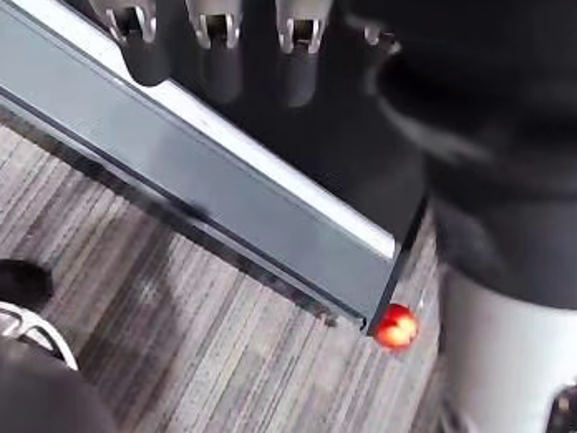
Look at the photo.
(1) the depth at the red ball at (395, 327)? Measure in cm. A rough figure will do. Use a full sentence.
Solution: The red ball at (395, 327) has a depth from the camera of 60 cm.
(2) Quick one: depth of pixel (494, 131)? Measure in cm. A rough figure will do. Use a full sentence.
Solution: Pixel (494, 131) sits 6 cm from the camera.
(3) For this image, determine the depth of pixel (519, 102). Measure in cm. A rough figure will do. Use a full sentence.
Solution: Pixel (519, 102) sits 6 cm from the camera.
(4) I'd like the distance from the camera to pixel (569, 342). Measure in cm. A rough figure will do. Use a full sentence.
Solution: The distance from the camera to pixel (569, 342) is 8 cm.
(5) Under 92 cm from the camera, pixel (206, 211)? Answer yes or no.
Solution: Yes.
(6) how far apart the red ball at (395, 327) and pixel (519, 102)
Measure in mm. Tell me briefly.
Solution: Straight-line distance, the red ball at (395, 327) to pixel (519, 102): 571 mm.
